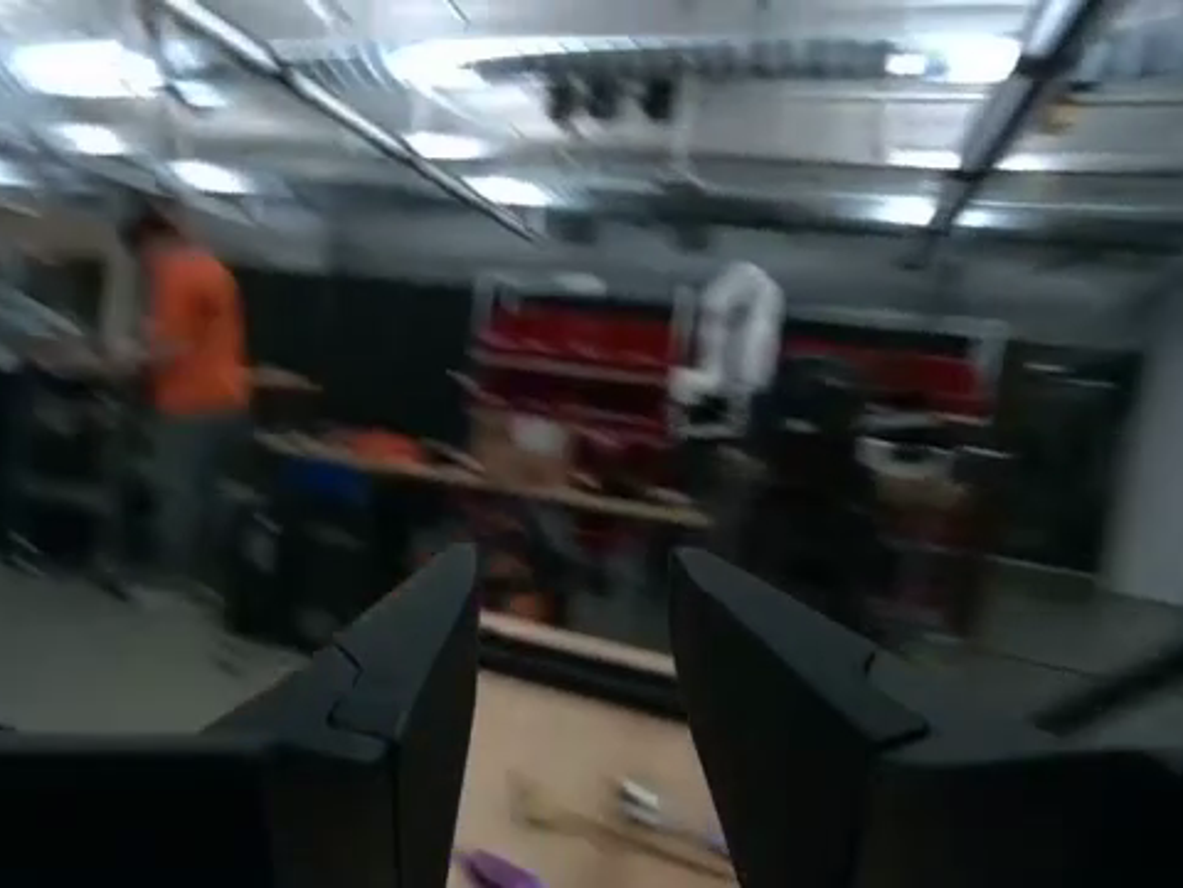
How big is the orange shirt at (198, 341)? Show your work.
Real size ~ 69.6 cm
Edge pixels: (194, 247), (201, 412)
Size in pixels = sqrt((201 - 194)**2 + (412 - 247)**2) = 165 px
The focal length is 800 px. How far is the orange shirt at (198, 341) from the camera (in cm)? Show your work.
Depth = focal length * real size / size in pixels = 800 * 69.6 / 165 = 337.5 cm
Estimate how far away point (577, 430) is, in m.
3.056
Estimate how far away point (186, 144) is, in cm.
471.8
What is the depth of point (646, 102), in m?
3.973
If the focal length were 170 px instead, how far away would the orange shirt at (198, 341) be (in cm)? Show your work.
Depth = focal length * real size / size in pixels = 170 * 69.6 / 165 = 71.7 cm
